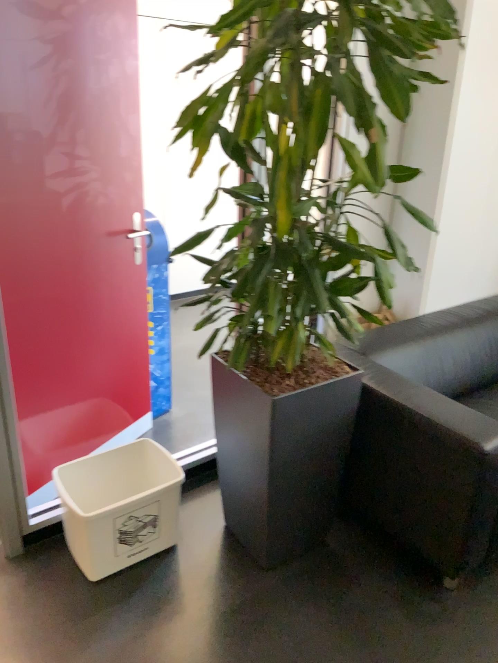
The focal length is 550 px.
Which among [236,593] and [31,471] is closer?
[236,593]

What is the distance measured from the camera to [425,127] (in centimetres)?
247

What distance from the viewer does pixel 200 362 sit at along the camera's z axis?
351cm

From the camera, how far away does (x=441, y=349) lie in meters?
2.50

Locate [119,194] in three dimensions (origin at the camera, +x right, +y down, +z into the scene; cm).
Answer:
(-55, -56, 237)

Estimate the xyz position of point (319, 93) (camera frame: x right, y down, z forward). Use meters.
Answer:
(0.17, -0.56, 1.35)

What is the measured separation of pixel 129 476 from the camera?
7.23 ft

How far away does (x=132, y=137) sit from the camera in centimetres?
235

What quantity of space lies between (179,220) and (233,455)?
2939 millimetres

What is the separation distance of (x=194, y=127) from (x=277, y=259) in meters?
0.50

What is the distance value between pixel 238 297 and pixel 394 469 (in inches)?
34.3

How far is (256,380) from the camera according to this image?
181 cm

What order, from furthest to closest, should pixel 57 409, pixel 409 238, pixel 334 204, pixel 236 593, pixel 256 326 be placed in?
pixel 409 238
pixel 57 409
pixel 236 593
pixel 334 204
pixel 256 326

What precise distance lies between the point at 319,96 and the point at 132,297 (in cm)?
154

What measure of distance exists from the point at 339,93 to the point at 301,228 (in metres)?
0.38

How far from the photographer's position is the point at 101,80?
6.95 ft

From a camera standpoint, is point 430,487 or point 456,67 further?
point 456,67

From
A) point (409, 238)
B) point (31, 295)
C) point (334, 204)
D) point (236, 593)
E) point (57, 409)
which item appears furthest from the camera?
point (409, 238)

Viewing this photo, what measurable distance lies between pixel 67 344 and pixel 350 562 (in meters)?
1.39

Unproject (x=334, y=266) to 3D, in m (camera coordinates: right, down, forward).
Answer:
(0.25, -0.17, 1.62)

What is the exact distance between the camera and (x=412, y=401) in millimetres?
1933

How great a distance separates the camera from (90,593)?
189 cm

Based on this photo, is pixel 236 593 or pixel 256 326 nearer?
pixel 256 326
